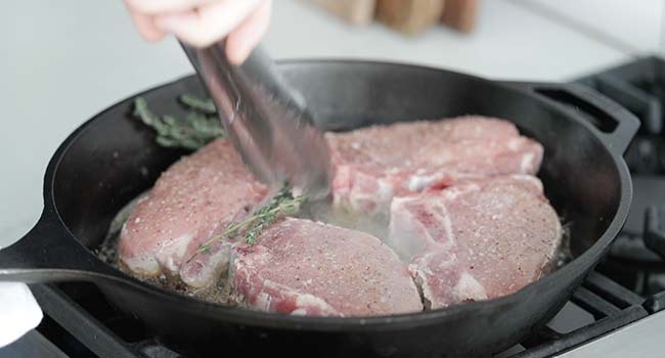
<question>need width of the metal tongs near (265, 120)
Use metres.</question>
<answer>About 0.043 m.</answer>
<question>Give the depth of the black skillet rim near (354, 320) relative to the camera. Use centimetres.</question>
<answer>Around 71.1 cm.</answer>
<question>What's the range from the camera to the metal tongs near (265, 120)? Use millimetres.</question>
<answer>About 838 mm from the camera.</answer>
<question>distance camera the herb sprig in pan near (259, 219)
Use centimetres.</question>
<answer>It's about 86.0 cm away.</answer>
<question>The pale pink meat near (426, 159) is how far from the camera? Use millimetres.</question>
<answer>Its depth is about 936 mm.</answer>
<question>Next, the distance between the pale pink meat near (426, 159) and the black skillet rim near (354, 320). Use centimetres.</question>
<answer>24.2 cm</answer>
